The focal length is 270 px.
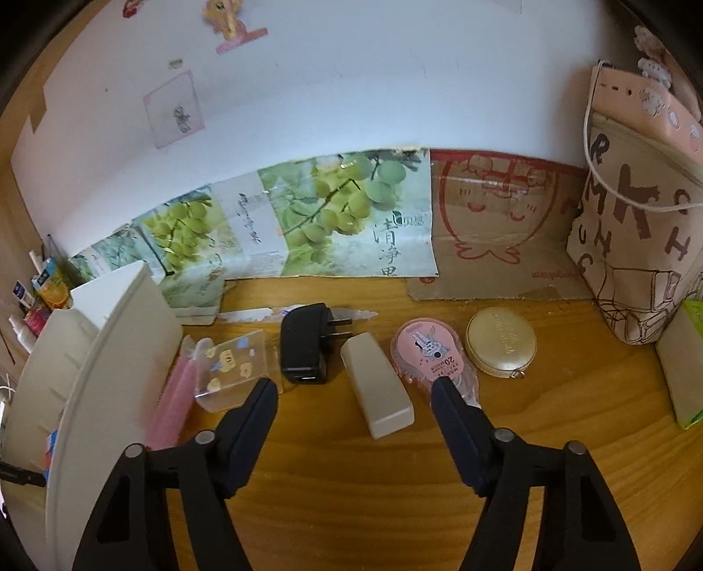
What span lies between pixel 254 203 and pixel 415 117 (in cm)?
17.7

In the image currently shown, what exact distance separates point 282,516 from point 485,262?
26.5cm

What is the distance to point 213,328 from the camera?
23.9 cm

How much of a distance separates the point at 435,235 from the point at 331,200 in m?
0.111

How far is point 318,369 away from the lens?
17.1cm

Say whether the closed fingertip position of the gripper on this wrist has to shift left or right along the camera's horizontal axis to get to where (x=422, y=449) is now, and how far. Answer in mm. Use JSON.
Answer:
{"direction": "right", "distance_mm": 39}

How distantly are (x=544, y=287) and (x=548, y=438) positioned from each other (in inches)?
5.41

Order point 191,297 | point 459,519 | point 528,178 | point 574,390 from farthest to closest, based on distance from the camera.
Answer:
point 191,297 > point 528,178 > point 574,390 > point 459,519

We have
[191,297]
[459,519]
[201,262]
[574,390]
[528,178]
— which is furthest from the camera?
[201,262]

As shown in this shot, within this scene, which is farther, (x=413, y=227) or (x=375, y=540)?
(x=413, y=227)

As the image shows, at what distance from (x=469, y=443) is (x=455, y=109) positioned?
234 millimetres

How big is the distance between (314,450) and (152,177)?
0.330 meters

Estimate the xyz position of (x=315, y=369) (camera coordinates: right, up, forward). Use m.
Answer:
(-0.026, -0.038, 0.170)

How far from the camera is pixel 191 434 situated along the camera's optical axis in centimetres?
16.3

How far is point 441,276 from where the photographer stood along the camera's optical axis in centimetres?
23.3

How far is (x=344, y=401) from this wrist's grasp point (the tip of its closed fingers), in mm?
50

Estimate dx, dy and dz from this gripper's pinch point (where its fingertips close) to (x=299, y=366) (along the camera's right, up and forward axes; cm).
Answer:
(-3.7, 0.0, 4.1)

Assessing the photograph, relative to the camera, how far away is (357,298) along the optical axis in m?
0.236

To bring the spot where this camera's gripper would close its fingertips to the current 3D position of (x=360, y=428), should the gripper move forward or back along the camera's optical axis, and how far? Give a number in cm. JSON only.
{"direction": "forward", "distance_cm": 2.9}

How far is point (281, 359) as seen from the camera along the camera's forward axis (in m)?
0.177

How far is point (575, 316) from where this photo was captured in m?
0.180

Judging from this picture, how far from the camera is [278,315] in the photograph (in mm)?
237

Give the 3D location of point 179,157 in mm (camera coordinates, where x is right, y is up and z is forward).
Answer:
(-186, 162, 209)

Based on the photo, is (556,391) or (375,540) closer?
(375,540)

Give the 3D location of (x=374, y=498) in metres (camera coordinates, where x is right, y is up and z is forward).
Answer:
(0.011, -0.107, 0.126)

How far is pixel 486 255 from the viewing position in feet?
0.796

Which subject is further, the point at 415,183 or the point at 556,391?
the point at 415,183
